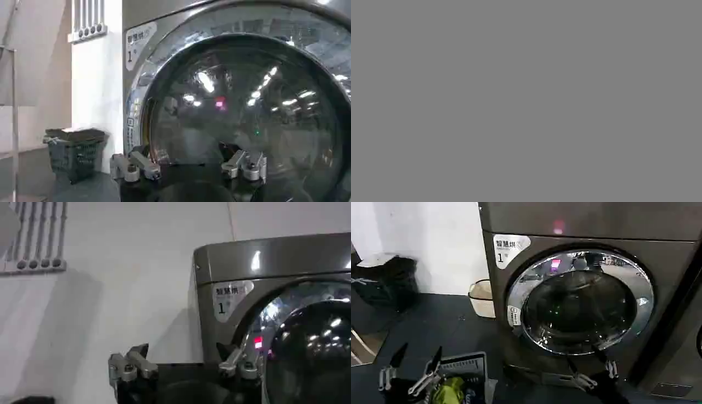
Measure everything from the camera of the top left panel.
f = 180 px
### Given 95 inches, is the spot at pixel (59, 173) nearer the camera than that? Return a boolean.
true

